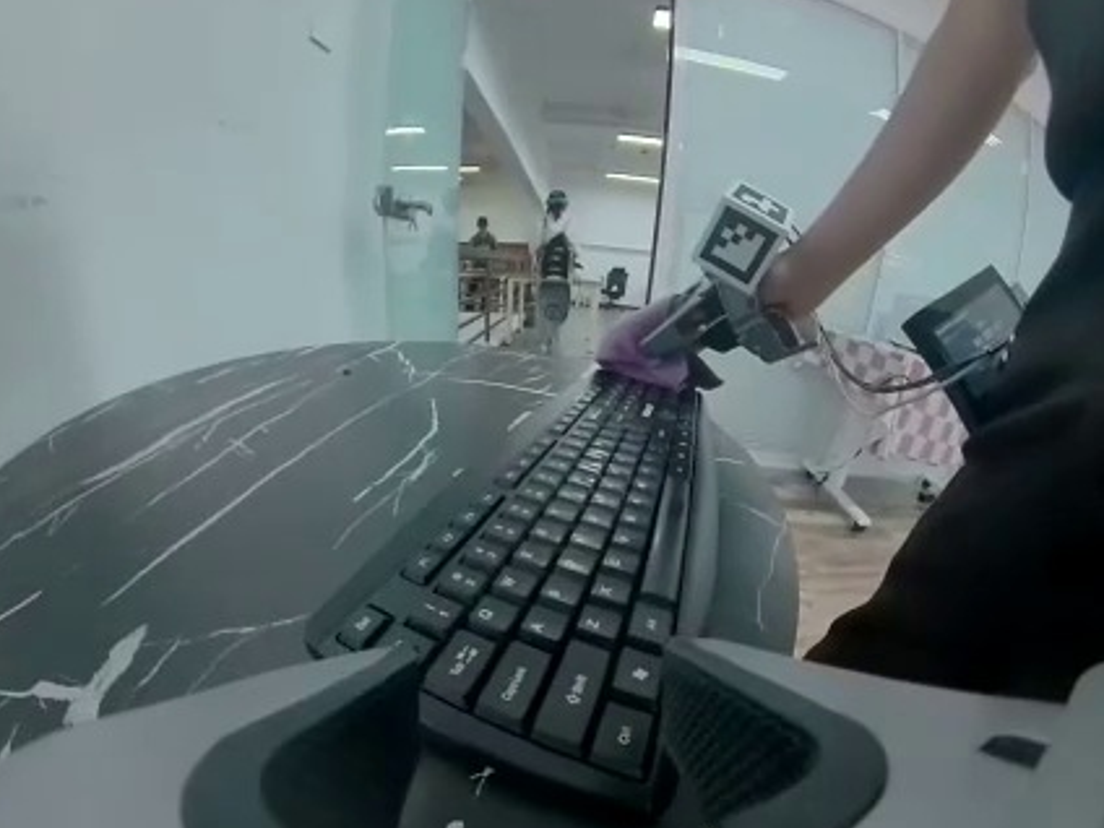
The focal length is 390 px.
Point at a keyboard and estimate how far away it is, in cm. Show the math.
Position in the image: (537, 592)
Edge pixels: (388, 545), (705, 610)
Size in the image = √((705 - 388)² + (610 - 545)²) = 324 px
True size ≈ 14.1 cm
Distance from the camera = focal length · true size / size in the image = 390 · 14.1 / 324 = 17.0 cm
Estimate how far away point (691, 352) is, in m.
0.420
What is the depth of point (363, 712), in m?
0.062
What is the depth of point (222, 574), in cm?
16.8
